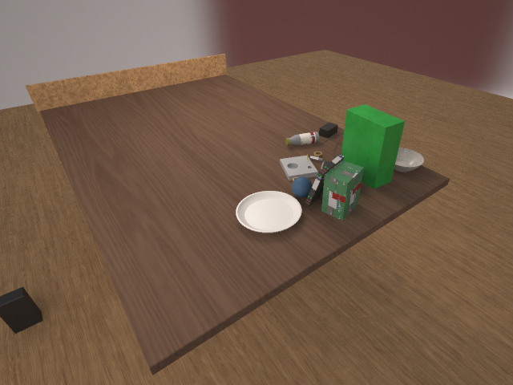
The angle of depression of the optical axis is 36 deg.
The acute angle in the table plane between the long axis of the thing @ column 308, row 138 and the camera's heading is 77 deg.
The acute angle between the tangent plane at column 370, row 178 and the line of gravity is 0 deg.
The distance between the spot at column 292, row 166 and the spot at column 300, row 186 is 8.2 inches.
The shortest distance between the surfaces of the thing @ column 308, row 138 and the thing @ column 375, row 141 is 7.4 inches.
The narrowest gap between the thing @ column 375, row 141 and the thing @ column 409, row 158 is 1.5 inches.
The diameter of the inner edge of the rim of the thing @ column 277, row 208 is 7.4 inches.
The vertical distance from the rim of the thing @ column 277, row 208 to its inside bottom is 0.6 inches.
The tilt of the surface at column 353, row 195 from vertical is 0 deg.
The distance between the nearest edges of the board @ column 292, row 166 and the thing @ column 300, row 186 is 2.5 inches.
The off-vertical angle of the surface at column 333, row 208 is 0 deg.
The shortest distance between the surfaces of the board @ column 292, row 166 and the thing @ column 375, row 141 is 3.9 inches.
